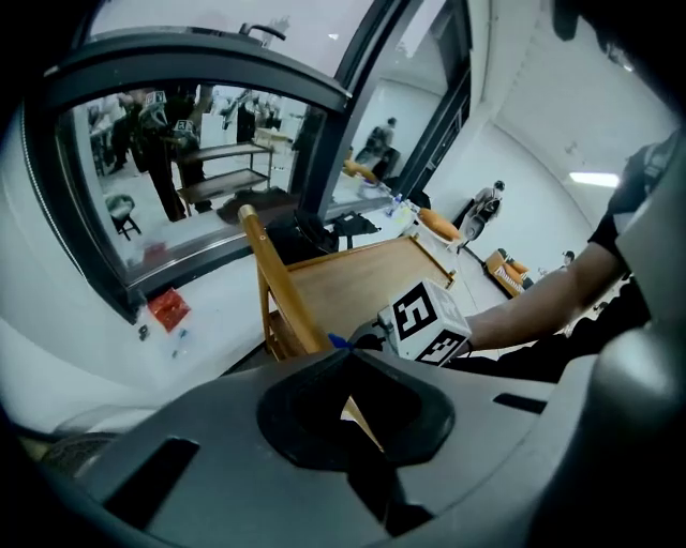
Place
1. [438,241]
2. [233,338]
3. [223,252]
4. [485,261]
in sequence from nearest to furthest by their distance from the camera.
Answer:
[233,338] < [223,252] < [438,241] < [485,261]

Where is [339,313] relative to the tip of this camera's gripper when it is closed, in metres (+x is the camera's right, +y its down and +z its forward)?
(-0.025, 0.037, 0.239)

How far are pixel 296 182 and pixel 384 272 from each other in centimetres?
68.1

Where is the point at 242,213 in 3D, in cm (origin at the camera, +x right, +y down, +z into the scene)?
(-16.5, -9.3, 22.1)

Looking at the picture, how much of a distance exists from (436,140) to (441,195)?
1285 millimetres

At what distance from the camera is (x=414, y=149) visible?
5.310 ft

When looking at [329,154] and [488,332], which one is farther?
[329,154]

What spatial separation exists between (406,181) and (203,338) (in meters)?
2.40

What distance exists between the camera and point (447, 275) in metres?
0.64

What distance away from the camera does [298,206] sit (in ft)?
2.79

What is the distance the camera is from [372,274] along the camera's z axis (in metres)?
0.47

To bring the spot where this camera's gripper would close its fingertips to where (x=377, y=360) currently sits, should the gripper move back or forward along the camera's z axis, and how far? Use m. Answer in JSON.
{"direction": "back", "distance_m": 0.023}

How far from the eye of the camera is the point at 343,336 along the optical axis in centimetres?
31.8

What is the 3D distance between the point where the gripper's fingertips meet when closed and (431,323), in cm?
8.0

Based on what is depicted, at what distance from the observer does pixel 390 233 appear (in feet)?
4.49

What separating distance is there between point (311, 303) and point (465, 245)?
4.13m

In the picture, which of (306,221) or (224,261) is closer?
(224,261)

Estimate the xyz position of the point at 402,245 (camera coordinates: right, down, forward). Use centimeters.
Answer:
(22.9, -11.2, 64.5)

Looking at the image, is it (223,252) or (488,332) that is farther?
(223,252)

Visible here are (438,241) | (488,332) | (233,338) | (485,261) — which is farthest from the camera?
(485,261)

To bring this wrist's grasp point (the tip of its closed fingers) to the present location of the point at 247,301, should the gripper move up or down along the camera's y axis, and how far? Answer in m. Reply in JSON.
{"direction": "down", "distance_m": 0.054}

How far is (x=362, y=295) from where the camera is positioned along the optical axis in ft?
1.34

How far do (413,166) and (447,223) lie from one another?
84.1 cm

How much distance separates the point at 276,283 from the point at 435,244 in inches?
85.99

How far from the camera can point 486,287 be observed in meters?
2.54

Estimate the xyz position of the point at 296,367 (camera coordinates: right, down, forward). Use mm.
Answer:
(-26, 49, 74)

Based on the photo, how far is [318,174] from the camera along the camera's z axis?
2.257 ft
